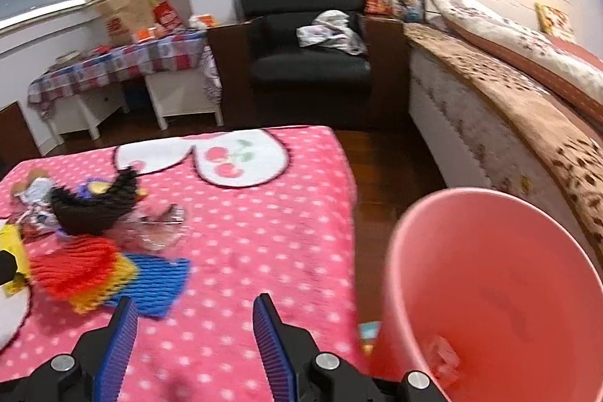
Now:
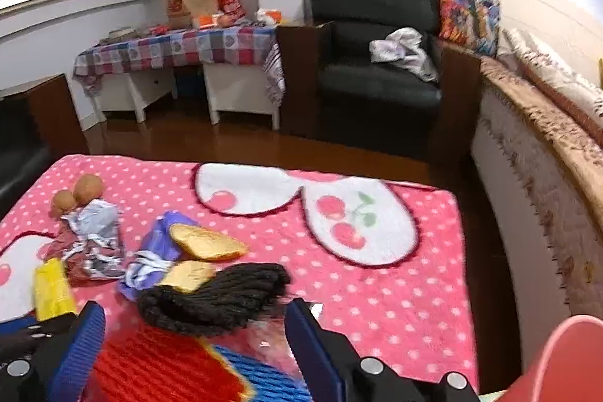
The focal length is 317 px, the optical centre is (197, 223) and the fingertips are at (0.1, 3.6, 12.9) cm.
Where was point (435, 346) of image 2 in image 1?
[298, 230]
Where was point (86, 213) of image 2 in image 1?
[32, 188]
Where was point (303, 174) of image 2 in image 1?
[195, 137]
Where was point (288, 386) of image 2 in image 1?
[166, 267]
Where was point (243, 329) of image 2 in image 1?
[132, 234]
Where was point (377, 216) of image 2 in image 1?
[254, 153]
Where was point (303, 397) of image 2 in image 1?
[178, 272]
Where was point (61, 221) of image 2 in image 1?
[16, 199]
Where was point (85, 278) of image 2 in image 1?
[34, 232]
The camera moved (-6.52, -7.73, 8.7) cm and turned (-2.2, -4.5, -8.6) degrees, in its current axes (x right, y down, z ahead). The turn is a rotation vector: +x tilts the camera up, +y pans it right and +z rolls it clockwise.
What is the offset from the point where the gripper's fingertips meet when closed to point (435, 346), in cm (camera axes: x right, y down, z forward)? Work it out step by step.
Same point in image 1: (298, 230)
Lens distortion: too large to triangulate
Depth by eye ~ 16.4 cm
Right of the camera ~ 16.9 cm
Down from the camera ~ 8.7 cm
Offset = (right, down, depth) - fingertips = (16.9, 8.7, 16.4) - (0.1, 3.6, 12.9) = (16.8, 5.1, 3.5) cm
Between the fingers? no
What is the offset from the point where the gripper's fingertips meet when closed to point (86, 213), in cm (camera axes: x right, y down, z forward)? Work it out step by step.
Same point in image 1: (32, 188)
Lens distortion: too large to triangulate
Depth by eye ~ 28.4 cm
Right of the camera ~ -10.4 cm
Down from the camera ~ -1.0 cm
Offset = (right, down, depth) - fingertips = (-10.4, -1.0, 28.4) - (0.1, 3.6, 12.9) = (-10.5, -4.6, 15.5) cm
Between the fingers? no
